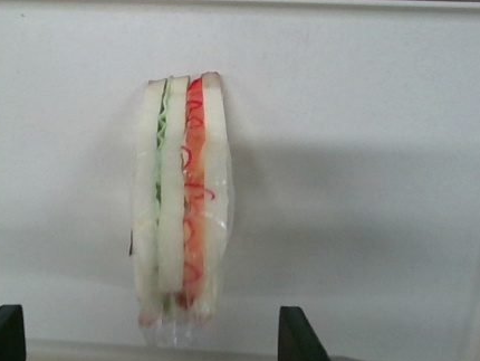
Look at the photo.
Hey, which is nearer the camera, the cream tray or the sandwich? sandwich
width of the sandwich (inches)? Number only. 2.0
